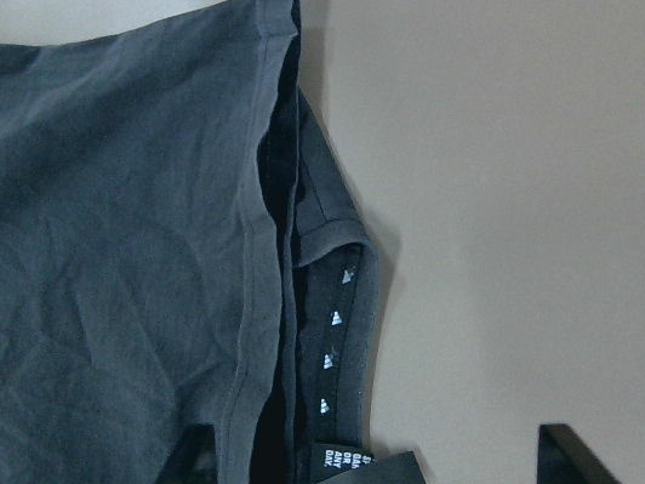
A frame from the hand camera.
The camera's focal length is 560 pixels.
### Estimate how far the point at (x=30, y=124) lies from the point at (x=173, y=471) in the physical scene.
25.1 cm

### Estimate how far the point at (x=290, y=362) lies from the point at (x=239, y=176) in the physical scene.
9.8 cm

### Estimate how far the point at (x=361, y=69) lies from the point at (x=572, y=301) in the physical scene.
16.6 cm

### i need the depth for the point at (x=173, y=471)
11.9 cm

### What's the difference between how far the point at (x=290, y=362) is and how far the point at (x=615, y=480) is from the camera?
15.1 cm

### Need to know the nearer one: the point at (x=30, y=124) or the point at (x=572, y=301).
the point at (x=572, y=301)

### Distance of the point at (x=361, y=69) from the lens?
31.3 cm

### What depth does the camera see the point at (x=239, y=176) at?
29.0 cm

